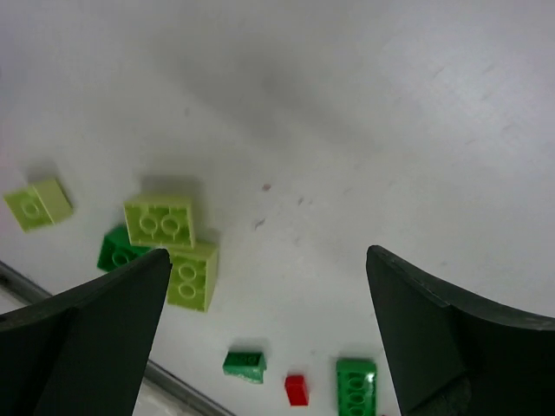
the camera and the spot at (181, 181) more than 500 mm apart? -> nope
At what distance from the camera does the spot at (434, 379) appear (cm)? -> around 8.5 cm
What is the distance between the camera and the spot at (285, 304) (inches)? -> around 10.3 in
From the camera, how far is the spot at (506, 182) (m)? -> around 0.202 m
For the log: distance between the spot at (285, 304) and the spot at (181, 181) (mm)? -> around 120 mm
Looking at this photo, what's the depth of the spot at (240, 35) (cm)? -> around 19.6 cm
